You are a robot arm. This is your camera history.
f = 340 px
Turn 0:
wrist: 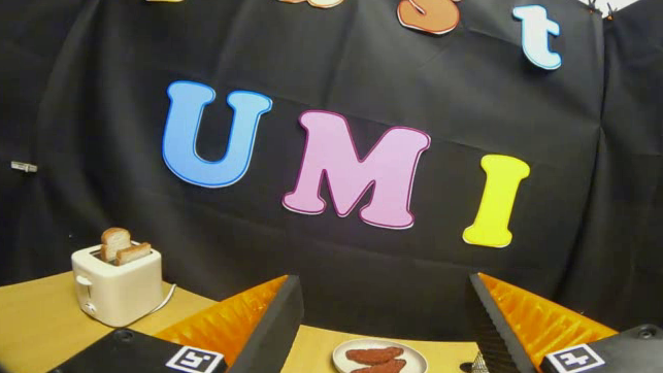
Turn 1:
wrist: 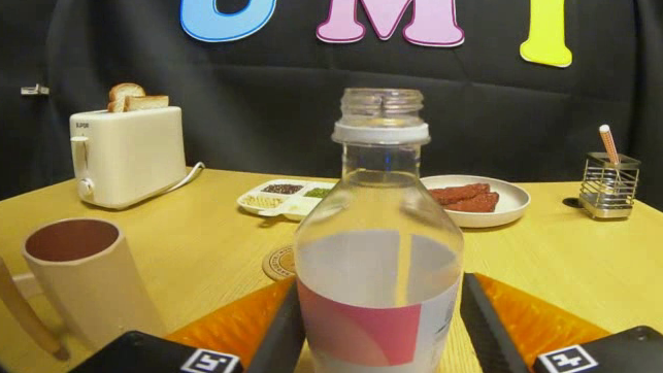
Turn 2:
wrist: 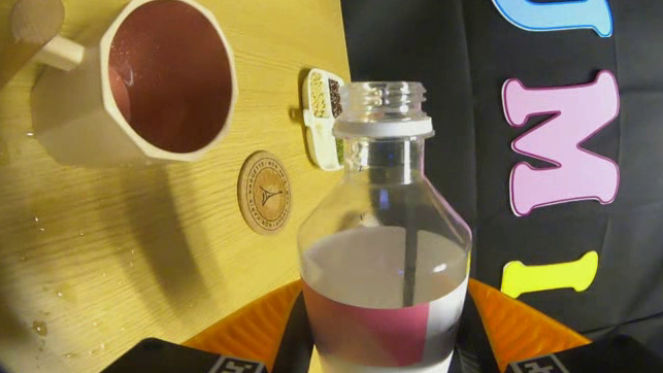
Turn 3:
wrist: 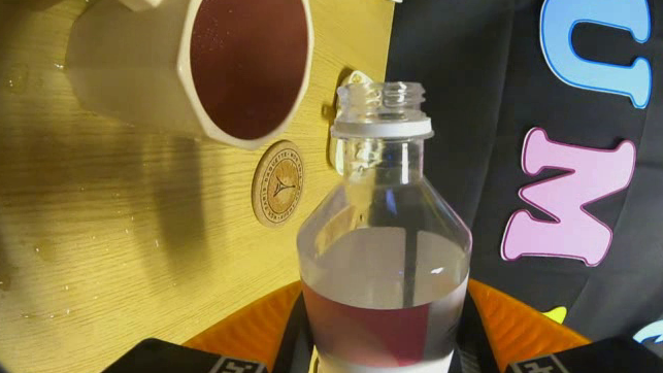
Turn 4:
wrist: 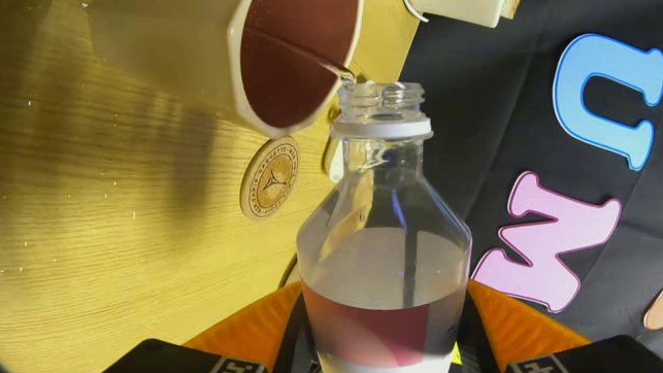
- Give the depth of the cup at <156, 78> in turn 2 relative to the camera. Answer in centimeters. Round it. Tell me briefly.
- About 16 cm.
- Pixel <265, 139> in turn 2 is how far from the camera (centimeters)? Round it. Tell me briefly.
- Around 34 cm.
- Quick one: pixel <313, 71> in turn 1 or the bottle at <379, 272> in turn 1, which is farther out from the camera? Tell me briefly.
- Pixel <313, 71> in turn 1 is farther.
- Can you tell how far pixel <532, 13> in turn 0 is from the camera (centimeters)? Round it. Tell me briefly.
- That's 82 cm.
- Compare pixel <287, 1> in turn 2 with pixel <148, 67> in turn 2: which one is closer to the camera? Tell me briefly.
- Pixel <148, 67> in turn 2 is in front.
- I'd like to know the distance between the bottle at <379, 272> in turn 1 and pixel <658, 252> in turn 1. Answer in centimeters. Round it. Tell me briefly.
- That's roughly 41 cm.
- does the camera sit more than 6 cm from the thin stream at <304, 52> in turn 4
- yes
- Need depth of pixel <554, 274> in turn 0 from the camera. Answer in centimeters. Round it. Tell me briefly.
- That's 82 cm.
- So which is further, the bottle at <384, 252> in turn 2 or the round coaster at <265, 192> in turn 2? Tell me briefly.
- It's the round coaster.
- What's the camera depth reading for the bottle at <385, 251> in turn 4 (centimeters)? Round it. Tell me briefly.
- It's roughly 10 cm from the lens.
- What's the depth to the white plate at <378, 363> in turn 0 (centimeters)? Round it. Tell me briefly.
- 62 cm.
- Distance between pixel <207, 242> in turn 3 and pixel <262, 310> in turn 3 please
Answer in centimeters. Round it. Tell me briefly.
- ~13 cm
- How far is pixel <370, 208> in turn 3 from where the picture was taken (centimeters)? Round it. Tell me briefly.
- About 10 cm from the camera.
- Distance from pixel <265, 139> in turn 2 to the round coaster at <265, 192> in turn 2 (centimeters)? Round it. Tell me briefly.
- I'd say 7 cm.
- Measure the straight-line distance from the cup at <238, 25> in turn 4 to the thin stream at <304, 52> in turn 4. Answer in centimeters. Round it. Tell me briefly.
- Roughly 7 cm in a straight line.
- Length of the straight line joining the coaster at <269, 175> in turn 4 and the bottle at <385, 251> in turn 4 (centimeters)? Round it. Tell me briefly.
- 20 cm or so.
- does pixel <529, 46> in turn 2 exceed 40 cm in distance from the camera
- yes
